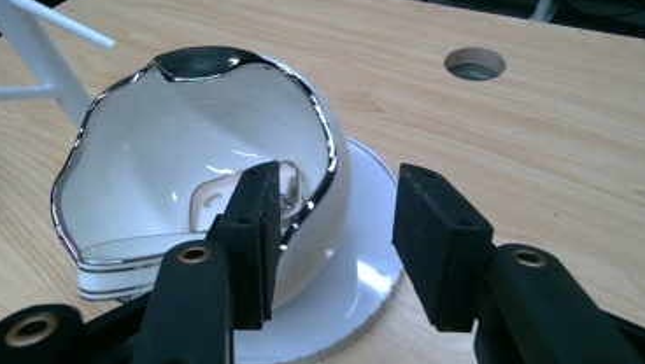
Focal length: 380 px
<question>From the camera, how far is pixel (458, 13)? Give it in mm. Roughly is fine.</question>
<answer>The camera is 384 millimetres from pixel (458, 13).</answer>
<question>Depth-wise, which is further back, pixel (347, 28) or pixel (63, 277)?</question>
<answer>Pixel (347, 28) lies farther out.</answer>
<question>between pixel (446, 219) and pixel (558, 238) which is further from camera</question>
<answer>The farther one is pixel (558, 238).</answer>
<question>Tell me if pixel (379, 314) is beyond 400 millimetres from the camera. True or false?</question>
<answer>false</answer>
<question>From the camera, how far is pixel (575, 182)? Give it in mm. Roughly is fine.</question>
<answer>About 246 millimetres.</answer>
